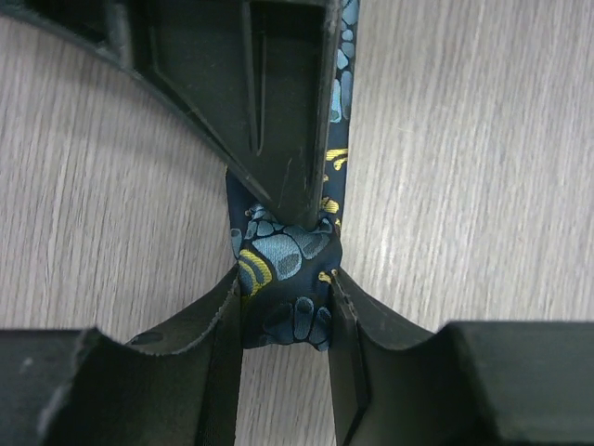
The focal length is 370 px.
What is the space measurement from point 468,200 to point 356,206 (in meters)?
0.050

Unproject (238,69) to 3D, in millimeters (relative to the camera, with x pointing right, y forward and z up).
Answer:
(-18, 108, 46)

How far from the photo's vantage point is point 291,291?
5.03 inches

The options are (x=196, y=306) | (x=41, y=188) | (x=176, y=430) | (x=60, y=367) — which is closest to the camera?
(x=60, y=367)

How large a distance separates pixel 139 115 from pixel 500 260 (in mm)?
170

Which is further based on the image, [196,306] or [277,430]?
[277,430]

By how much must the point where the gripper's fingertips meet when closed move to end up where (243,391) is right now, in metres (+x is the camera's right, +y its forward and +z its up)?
(-0.020, 0.006, -0.053)

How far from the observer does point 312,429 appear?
156 mm

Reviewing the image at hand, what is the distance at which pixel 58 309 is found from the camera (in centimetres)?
15.4

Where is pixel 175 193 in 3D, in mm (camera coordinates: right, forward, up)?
(-52, 156, 13)

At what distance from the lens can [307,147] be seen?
0.117 m

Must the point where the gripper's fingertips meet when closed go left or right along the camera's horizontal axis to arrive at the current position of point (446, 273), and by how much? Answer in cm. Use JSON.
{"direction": "right", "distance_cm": 6.9}

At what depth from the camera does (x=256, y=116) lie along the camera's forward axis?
11.4cm

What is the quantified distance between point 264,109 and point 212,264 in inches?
2.86

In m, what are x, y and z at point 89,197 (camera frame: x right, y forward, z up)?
(-0.089, 0.155, 0.012)

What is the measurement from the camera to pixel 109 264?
0.507 feet

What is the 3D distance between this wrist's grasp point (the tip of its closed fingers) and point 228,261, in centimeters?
2.7

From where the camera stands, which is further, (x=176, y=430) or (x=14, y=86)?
(x=14, y=86)

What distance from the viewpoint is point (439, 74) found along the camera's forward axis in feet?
0.525

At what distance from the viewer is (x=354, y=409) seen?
8.4cm

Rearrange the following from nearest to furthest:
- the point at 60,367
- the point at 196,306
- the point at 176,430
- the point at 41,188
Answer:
the point at 60,367
the point at 176,430
the point at 196,306
the point at 41,188

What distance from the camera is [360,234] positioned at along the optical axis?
0.158 metres

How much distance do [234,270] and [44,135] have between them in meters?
0.104

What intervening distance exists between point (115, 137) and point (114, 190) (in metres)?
0.022

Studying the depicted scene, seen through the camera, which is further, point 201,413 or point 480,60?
point 480,60

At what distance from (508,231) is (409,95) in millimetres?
74

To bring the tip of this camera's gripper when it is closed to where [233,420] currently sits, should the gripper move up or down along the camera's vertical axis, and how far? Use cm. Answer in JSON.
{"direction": "down", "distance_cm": 3.9}
